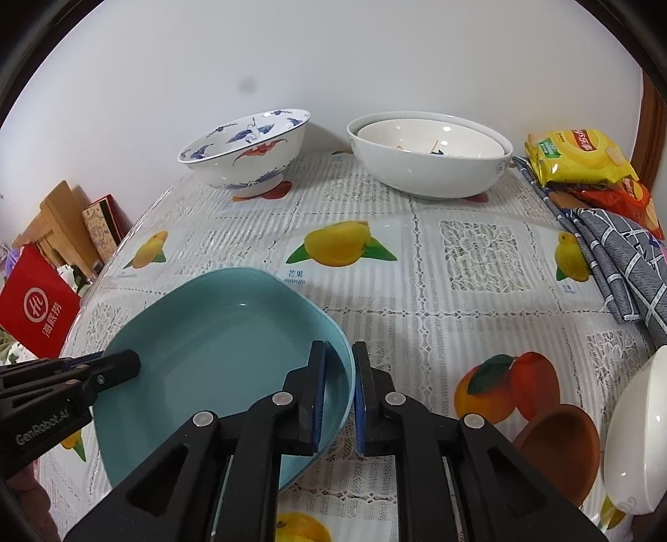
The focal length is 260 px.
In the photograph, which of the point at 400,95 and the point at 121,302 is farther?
the point at 400,95

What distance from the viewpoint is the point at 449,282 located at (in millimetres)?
186

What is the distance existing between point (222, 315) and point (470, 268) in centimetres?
19.4

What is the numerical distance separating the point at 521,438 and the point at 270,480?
14.0 centimetres

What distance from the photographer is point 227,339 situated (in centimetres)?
15.2

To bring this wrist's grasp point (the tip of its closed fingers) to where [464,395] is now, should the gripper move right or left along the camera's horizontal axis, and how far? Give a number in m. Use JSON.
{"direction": "right", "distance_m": 0.074}

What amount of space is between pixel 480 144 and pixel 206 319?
14.25 inches

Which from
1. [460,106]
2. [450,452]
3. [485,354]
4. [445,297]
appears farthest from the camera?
[460,106]

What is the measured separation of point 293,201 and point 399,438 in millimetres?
267

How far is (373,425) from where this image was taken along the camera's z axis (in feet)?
0.23

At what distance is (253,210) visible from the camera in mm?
282

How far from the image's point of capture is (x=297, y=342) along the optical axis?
141 millimetres

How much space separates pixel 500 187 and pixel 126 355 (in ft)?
1.38

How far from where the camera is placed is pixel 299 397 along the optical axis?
0.08m

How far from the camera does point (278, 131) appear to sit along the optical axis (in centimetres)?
33.4

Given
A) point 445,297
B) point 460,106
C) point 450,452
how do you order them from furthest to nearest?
point 460,106 → point 445,297 → point 450,452

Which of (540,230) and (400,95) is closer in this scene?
(540,230)

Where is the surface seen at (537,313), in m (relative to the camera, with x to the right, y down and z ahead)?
(0.155, 0.023, 0.157)

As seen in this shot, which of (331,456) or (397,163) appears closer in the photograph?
(331,456)

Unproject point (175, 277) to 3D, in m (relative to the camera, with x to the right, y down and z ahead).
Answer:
(-0.166, -0.007, 0.223)

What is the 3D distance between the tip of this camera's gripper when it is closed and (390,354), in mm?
42

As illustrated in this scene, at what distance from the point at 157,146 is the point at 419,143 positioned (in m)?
0.50

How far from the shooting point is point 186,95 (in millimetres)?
301

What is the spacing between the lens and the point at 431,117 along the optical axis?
0.995 ft

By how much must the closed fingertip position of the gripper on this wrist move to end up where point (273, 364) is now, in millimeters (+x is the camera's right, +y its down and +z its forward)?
(-38, 9, 9)

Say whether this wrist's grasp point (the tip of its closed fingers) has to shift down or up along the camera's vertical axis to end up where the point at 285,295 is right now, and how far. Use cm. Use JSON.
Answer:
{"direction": "up", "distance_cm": 3.0}

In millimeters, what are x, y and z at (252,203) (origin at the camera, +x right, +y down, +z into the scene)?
(-105, -99, 292)
